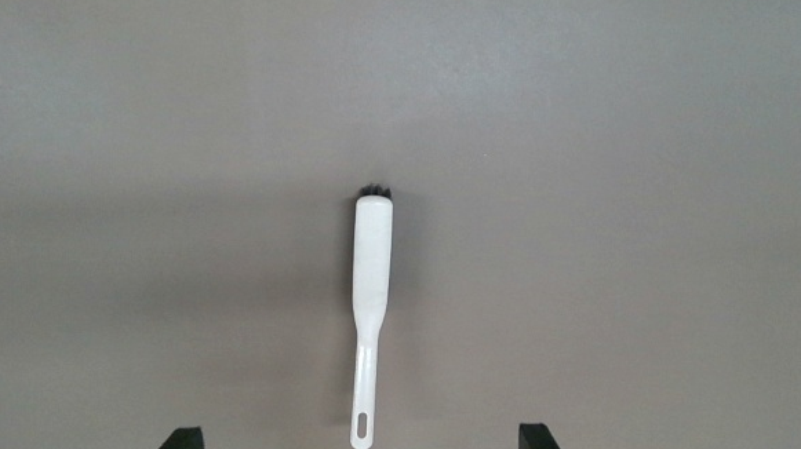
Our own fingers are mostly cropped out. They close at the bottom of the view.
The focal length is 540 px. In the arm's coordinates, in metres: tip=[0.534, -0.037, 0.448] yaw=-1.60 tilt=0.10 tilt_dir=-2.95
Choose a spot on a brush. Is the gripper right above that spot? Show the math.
Brush: pixel (374, 210)
Going straight down, the gripper lands at: (374, 215)
Offset right in the picture ≈ -0.001 m
Offset up in the picture ≈ 0.005 m
Picture right, in the arm's axes = (cos(yaw), sin(yaw)) = (cos(-1.60), sin(-1.60)) = (-0.029, -1.000)
Picture up, in the arm's axes = (-sin(yaw), cos(yaw)) = (1.000, -0.029)
Move = offset right × picture right + offset up × picture up = -0.001 × (-0.029, -1.000) + 0.005 × (1.000, -0.029) = (0.005, 0.001) m
Goal = tip + move = (0.534, -0.037) + (0.005, 0.001) = (0.539, -0.036) m
Distance to move = √(0.005² + 0.001²) = 0.005 m
Lined up (within 0.02 m)? 0.005 < 0.02, so yes
